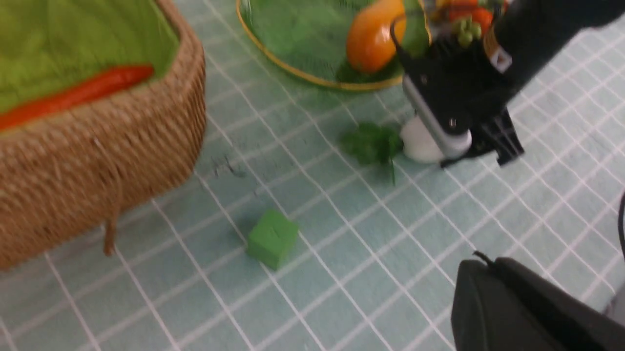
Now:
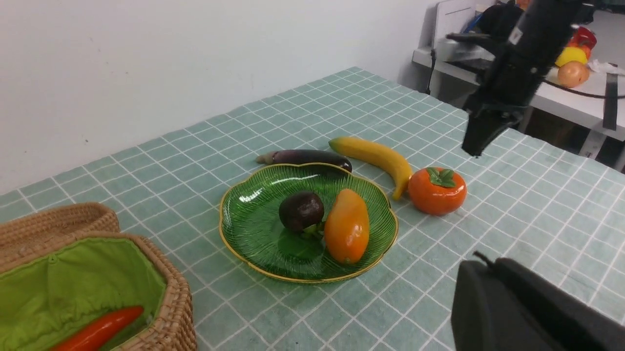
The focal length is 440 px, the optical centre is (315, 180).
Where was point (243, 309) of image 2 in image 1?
[254, 99]
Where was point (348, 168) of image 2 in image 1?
out of view
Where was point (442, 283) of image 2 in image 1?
hidden
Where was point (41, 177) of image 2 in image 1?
out of view
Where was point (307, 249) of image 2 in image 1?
[327, 52]
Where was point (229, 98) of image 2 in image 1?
out of view
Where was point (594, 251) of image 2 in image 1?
[622, 116]
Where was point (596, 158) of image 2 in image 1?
out of view
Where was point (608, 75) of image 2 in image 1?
out of view
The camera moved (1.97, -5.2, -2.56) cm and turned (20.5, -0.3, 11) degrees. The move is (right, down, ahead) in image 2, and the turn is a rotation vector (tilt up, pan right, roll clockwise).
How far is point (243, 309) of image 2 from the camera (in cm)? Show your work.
Match in image 1: (254, 99)
Lens distortion: small
Corrected for the turn = (254, 99) rotated by (-20.5, 0.3, -11) degrees = (257, 270)
Disparity in y = 270 - 309 = -39 px
Pixels from centre = 270 - 180 = 90 px
Depth = (focal length * move down - pixels from centre * move ahead) / disparity = (440 * (-5.2) - 90 * (-2.56)) / (-39) = (-2288 - (-230.4)) / (-39) = -2057.6 / (-39) = 52.8 cm
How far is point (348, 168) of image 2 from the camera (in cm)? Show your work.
Match in image 1: out of view, so can't triangulate
Depth by eye ≈ 73.5 cm
